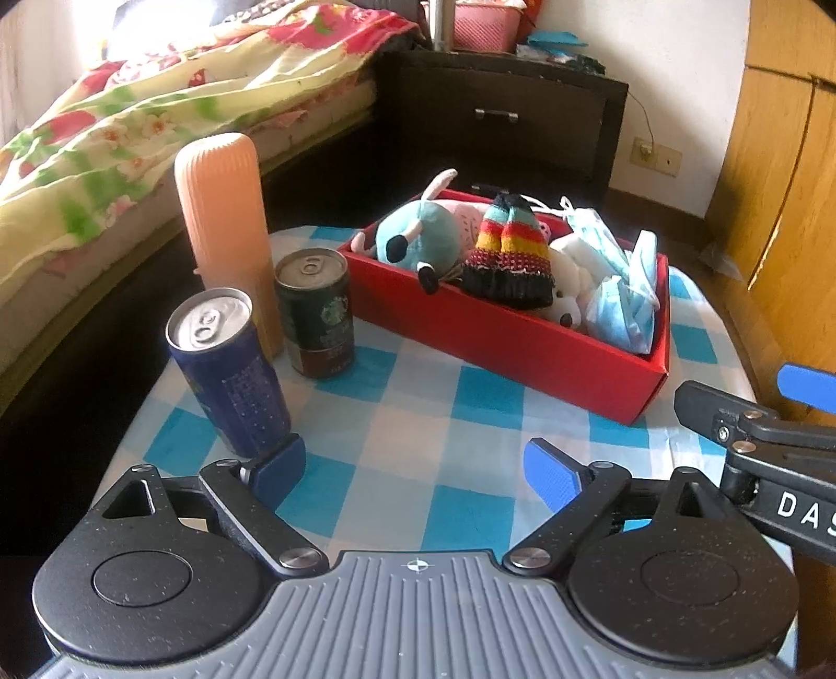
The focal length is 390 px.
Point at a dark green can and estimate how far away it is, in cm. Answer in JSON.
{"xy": [316, 314], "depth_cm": 26.3}
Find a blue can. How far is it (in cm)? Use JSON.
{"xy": [223, 365], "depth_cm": 19.0}
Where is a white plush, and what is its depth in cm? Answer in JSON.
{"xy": [562, 292], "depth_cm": 29.0}
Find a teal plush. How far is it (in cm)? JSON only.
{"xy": [419, 237], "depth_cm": 30.8}
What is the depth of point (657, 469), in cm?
25.4
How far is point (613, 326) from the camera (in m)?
0.269
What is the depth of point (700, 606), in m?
0.040
